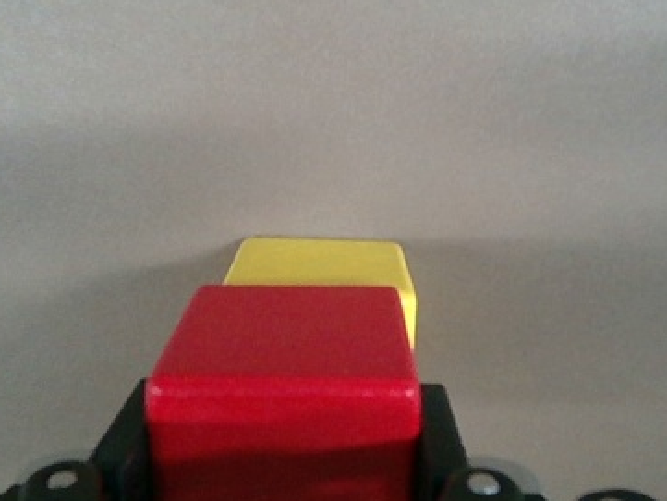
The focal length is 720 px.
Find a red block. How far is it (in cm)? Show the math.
Location: (283, 392)
Edges: (152, 447), (414, 447)
Span in the image = 414 - 152 = 262 px
Actual span ≈ 4.7 cm
Distance = focal length · actual span / span in the image = 720 · 4.7 / 262 = 12.9 cm
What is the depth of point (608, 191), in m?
0.23
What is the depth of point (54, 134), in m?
0.23
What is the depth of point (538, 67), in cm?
22.0
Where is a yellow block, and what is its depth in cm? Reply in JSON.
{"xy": [266, 261], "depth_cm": 21.1}
